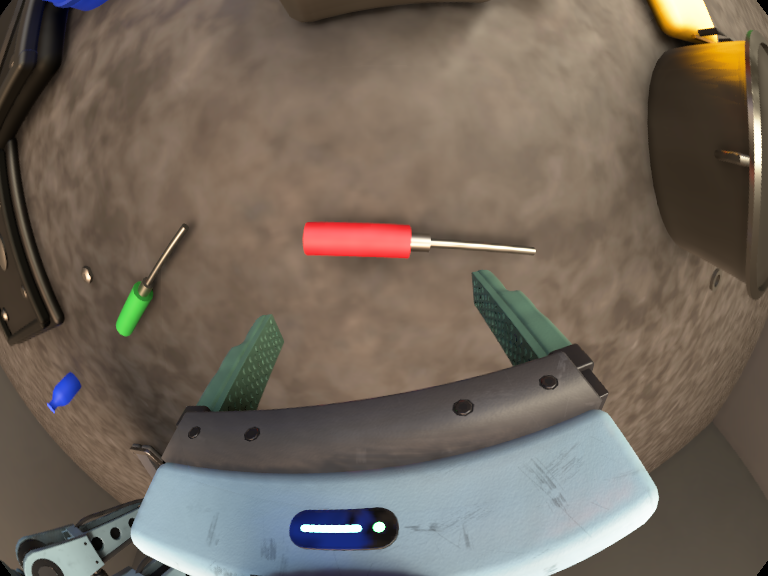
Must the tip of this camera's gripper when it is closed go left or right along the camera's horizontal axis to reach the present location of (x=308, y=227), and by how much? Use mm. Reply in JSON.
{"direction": "left", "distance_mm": 54}

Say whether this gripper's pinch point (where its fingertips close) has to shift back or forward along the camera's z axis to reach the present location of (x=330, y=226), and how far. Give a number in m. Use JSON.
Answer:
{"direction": "forward", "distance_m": 0.067}

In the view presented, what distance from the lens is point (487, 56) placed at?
17.6 centimetres

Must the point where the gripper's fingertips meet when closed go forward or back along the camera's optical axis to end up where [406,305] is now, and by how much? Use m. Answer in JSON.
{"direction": "forward", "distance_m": 0.122}

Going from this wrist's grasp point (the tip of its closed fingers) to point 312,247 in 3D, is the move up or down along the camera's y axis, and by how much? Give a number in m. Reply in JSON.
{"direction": "up", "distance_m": 0.044}

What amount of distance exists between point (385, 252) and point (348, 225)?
0.120 ft

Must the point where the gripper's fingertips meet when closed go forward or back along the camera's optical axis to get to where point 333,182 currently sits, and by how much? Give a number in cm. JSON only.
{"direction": "forward", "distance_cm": 7.1}

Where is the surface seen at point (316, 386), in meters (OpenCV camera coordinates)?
(-0.080, 0.117, 0.317)

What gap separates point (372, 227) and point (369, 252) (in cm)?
2.0

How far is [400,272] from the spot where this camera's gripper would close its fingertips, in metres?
0.112

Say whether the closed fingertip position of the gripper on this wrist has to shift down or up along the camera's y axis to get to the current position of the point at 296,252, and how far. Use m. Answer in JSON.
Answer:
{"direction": "up", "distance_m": 0.044}

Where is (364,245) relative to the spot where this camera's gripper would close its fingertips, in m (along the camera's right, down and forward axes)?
(-0.009, -0.045, 0.067)

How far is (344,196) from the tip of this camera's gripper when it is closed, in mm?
120

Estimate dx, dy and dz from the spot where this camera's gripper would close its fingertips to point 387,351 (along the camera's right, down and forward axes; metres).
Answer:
(0.010, 0.056, 0.145)

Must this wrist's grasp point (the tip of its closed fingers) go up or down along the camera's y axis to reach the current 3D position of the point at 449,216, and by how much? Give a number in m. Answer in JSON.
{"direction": "up", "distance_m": 0.074}

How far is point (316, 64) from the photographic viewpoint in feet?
0.584

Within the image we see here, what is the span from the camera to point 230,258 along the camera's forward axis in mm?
246

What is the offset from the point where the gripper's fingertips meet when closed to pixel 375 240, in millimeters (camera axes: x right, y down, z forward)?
(0, -48, 66)

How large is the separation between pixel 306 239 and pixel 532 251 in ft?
0.653

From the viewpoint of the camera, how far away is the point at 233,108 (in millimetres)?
188
